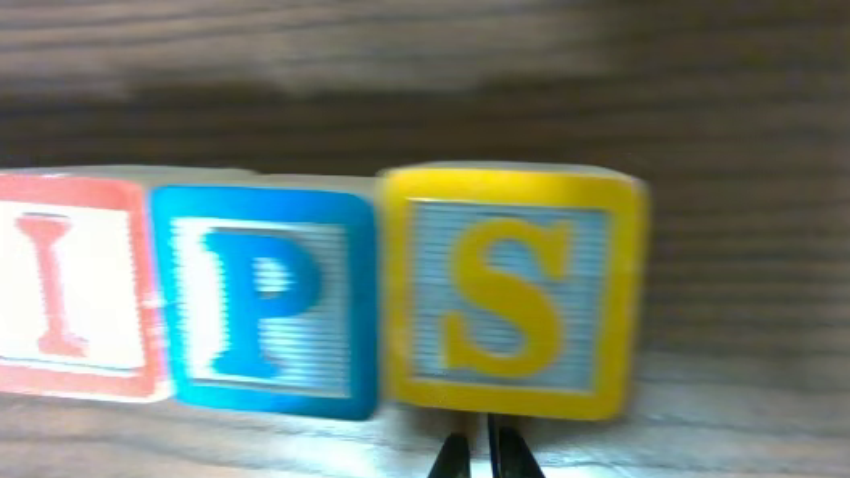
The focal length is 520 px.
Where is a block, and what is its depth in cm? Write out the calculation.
Position in the image: (514, 239)
Edges: (385, 281), (638, 296)
Span in pixels = √((638 - 385)² + (296 - 281)²) = 253 px
Actual span ≈ 3.0 cm
Distance from the camera = focal length · actual span / span in pixels = 520 · 3.0 / 253 = 6.2 cm
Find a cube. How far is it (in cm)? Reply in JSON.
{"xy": [60, 316], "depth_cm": 6.9}
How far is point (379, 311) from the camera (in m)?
0.06
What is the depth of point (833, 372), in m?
0.09
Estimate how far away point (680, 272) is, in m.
0.09
